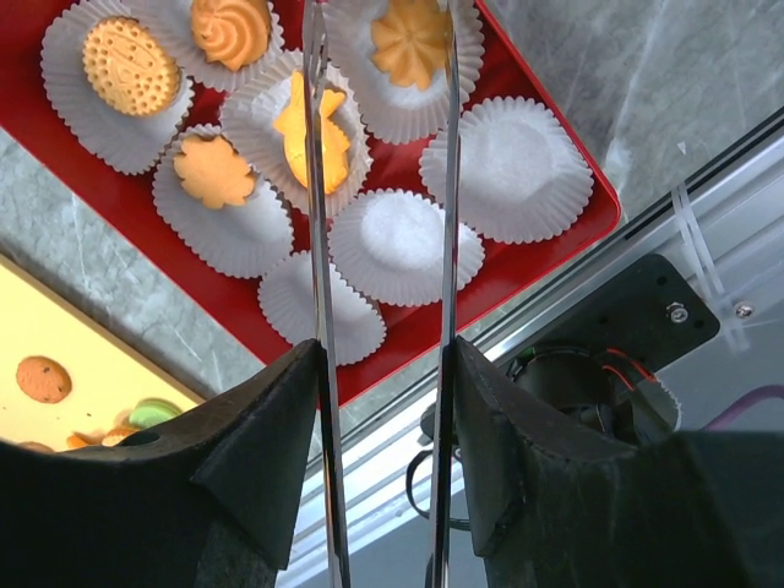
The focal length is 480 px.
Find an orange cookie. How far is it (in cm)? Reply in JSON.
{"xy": [129, 67], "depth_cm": 25.2}
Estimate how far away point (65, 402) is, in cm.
38.8
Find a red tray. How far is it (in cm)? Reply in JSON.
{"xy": [120, 199], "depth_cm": 25.6}
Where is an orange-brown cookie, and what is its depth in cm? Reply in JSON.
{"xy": [42, 379], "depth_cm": 37.0}
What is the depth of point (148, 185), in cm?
27.8
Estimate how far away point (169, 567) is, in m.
0.06
